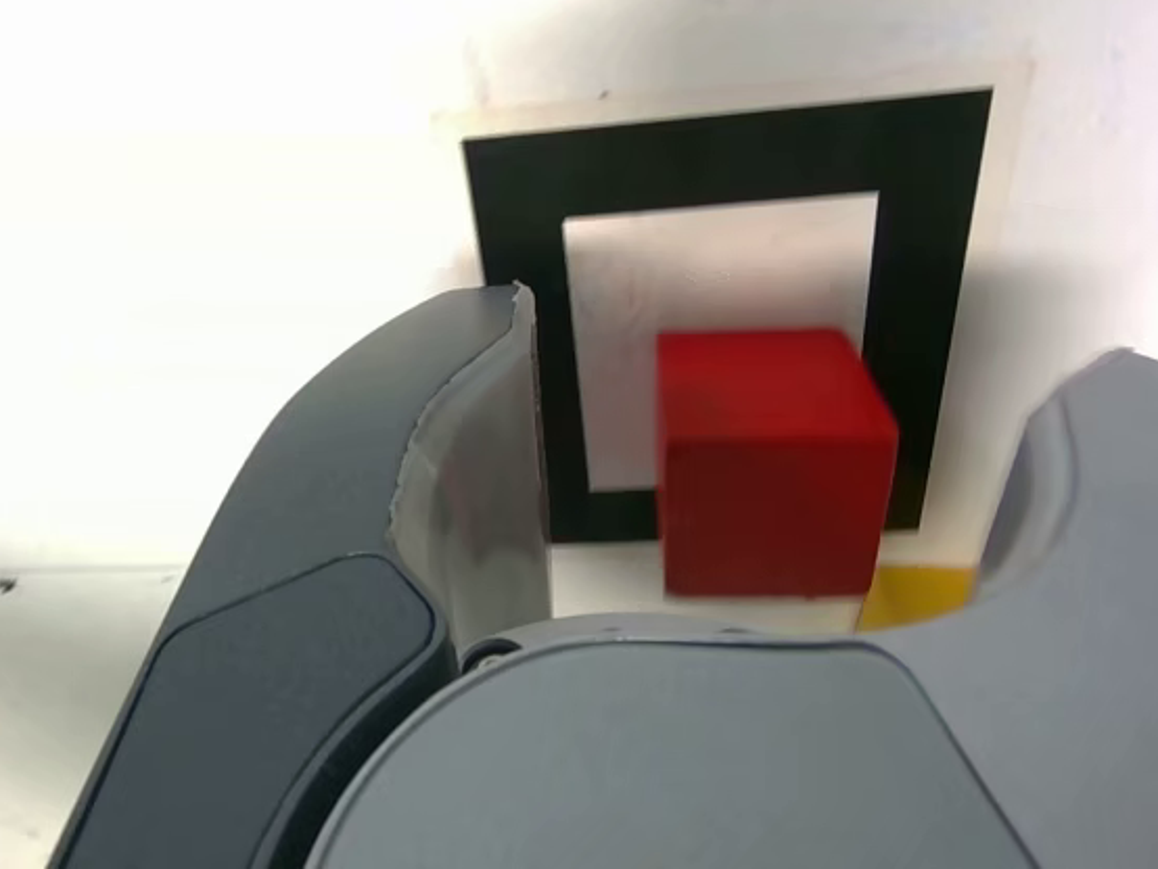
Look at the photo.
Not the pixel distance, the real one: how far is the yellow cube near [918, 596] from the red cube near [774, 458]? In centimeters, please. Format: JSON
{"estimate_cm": 9.2}

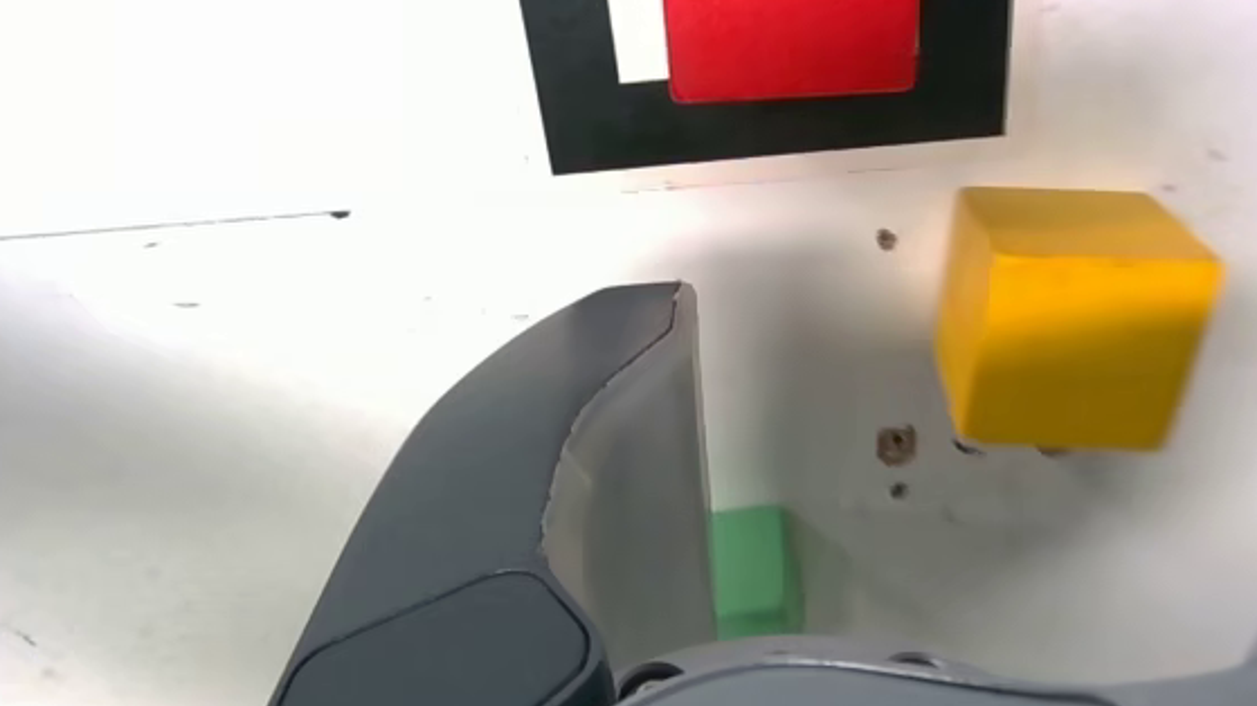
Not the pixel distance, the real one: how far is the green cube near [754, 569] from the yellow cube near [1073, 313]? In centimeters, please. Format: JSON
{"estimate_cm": 10.0}

